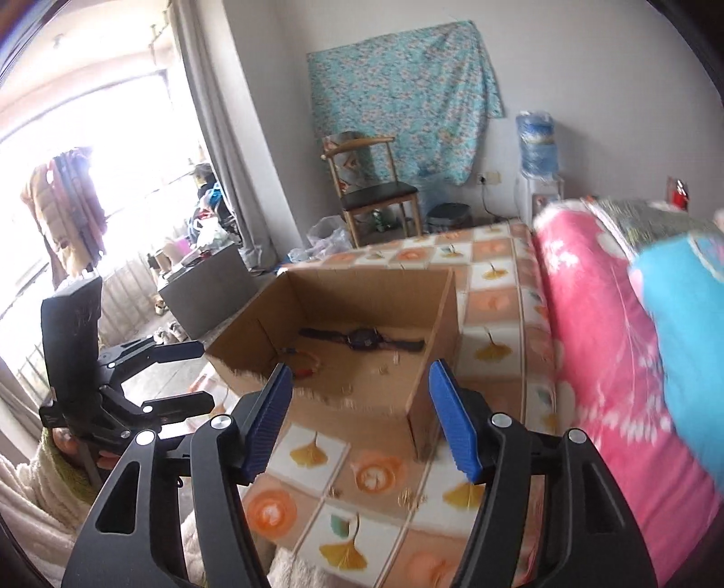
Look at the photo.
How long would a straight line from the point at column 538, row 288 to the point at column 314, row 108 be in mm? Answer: Around 2028 mm.
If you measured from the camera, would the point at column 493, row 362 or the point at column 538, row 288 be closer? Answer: The point at column 493, row 362.
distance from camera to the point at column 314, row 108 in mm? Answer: Around 1721 mm.
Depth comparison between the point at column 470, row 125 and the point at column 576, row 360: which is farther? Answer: The point at column 470, row 125.
